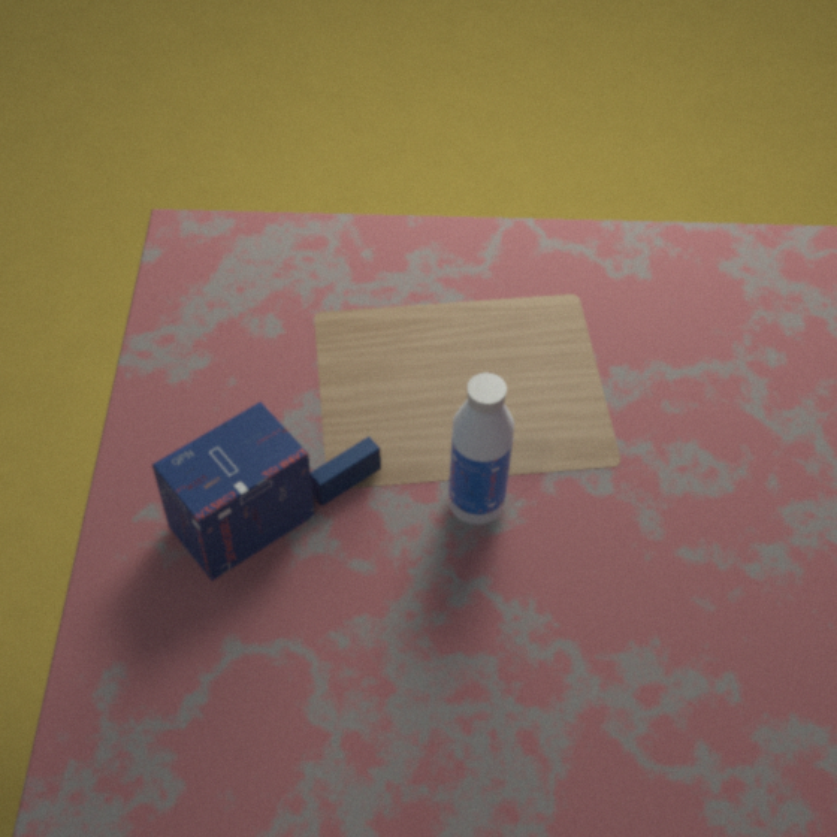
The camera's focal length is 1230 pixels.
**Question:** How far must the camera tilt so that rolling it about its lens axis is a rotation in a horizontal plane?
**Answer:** 38°.

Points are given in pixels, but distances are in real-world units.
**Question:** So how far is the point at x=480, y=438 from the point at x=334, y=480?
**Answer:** 15cm.

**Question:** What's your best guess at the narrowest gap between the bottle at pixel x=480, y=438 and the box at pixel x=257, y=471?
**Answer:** 12cm.

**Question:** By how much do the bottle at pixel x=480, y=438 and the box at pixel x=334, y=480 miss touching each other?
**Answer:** 6cm.

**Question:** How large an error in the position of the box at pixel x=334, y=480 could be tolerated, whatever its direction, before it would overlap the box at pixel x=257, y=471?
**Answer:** 1cm.

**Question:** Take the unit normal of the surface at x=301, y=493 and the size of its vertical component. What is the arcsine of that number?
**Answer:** 0°.

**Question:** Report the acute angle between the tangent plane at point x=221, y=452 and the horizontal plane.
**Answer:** 0°.

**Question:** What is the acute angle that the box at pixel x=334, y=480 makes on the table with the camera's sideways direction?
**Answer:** 39°.

